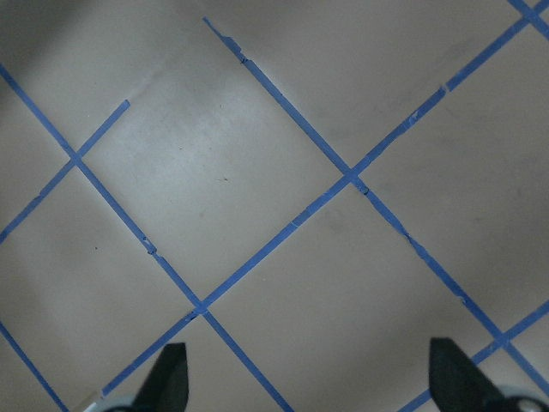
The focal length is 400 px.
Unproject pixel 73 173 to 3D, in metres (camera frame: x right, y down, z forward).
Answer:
(-0.260, -0.041, 0.511)

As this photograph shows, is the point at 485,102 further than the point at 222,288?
No

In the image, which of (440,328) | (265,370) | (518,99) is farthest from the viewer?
(265,370)

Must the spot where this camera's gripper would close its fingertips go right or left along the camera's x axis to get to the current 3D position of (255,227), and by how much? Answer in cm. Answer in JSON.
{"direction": "left", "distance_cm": 3.7}

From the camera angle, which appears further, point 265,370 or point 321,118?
point 265,370

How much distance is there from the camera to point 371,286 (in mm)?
448

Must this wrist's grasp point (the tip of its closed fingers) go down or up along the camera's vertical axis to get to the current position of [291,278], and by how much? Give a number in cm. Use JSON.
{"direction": "down", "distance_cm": 2.7}

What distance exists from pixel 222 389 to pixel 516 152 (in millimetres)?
429

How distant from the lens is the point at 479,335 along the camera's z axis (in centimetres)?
42.9

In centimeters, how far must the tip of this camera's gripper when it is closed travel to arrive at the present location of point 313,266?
30.1

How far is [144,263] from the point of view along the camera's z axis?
500mm

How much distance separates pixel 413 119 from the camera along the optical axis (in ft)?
1.406

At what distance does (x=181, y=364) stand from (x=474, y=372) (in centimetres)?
9.4

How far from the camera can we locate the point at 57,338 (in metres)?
0.530

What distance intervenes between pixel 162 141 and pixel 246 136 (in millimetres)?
106

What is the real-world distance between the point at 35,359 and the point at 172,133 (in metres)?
0.363

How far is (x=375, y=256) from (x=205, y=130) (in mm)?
244

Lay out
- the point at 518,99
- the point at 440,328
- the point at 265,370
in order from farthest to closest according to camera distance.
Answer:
the point at 265,370 → the point at 440,328 → the point at 518,99

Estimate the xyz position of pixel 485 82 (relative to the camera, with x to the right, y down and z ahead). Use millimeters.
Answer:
(217, -128, 413)

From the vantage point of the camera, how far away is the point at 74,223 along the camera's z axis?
515 mm

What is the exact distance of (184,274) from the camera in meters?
0.490

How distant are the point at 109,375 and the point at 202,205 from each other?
25.9 centimetres

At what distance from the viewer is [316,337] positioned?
1.520 feet

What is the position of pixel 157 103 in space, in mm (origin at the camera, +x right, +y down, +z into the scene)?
(-144, -124, 483)

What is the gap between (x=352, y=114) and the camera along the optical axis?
1.444 feet

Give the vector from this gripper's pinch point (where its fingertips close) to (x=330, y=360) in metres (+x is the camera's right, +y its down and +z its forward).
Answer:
(0.051, 0.121, 0.302)
